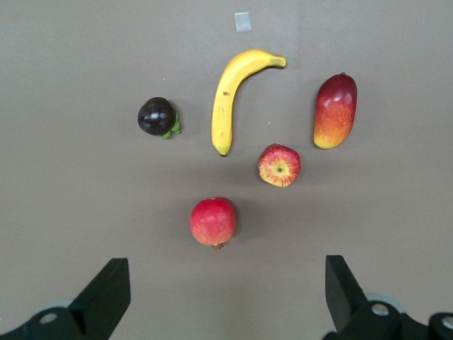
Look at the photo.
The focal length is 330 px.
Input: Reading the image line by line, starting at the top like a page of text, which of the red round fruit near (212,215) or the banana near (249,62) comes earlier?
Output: The banana
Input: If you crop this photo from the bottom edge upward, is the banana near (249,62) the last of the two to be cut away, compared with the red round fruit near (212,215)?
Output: Yes
